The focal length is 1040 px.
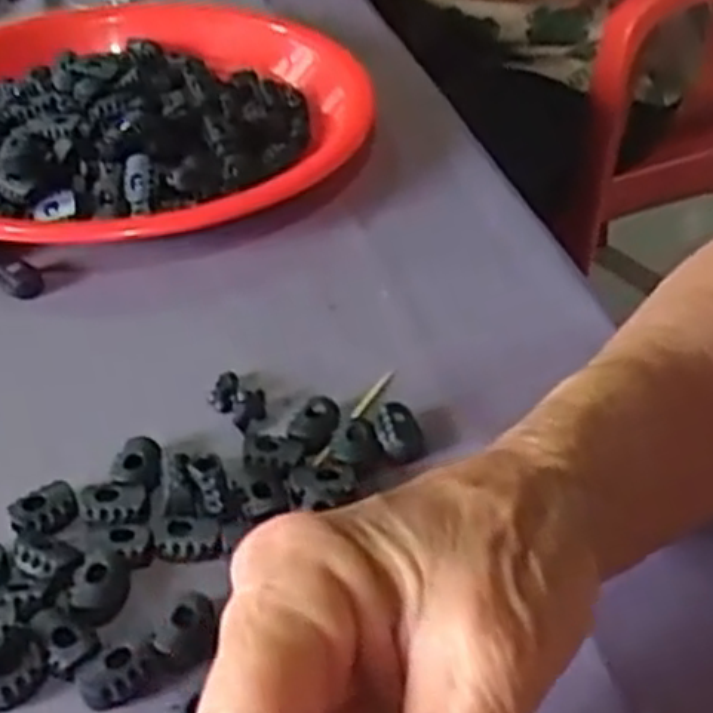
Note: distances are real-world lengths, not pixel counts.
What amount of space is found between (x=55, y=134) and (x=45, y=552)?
224 millimetres

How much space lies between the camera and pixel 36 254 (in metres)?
0.441

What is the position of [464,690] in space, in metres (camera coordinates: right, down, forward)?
(0.020, 0.060, 0.190)

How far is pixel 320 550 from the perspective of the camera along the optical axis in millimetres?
202

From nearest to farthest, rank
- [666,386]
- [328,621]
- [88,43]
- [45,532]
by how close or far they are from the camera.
[328,621]
[666,386]
[45,532]
[88,43]

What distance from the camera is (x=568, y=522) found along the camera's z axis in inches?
8.81

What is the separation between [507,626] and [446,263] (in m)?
0.288

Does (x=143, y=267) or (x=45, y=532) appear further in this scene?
(x=143, y=267)

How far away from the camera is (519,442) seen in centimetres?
24.7

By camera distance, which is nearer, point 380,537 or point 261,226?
point 380,537

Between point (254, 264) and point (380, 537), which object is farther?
point (254, 264)

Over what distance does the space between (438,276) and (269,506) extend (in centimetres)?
16.4

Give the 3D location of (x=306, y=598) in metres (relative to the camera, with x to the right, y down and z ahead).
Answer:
(-0.009, 0.045, 0.194)

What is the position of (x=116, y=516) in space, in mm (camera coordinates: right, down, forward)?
(-78, 52, 335)

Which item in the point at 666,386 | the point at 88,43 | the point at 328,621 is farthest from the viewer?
the point at 88,43

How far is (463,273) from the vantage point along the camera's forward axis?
463 millimetres

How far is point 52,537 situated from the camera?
332 mm

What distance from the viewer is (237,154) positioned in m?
0.482

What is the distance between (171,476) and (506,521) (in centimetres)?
15.0

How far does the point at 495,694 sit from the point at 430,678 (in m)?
0.012

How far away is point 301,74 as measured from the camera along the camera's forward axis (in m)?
0.555

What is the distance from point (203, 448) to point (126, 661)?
9.1cm

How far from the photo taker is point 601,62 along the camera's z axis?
0.765 meters
